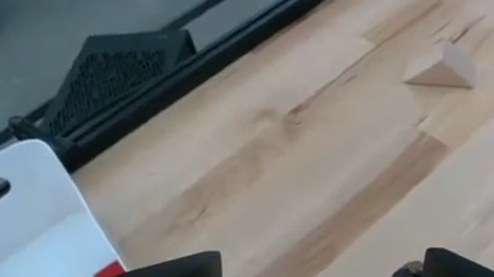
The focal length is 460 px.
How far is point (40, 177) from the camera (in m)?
0.34
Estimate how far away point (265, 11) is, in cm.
46.6
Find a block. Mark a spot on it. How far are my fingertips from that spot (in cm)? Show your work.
Where the fingertips would meet: pixel (321, 272), depth ≈ 11.0 cm
Block: pixel (441, 68), depth ≈ 38.0 cm
Ahead = object depth − fingertip depth = 38.0 − 11.0 = 27.0 cm
Right of the fingertips ≈ 12.5 cm
Down from the fingertips ≈ -12.3 cm
Straight-line distance = √(ahead² + right² + down²) = √(27.0² + 12.5² + (-12.3)²) = 32.2 cm
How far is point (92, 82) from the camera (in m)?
0.91
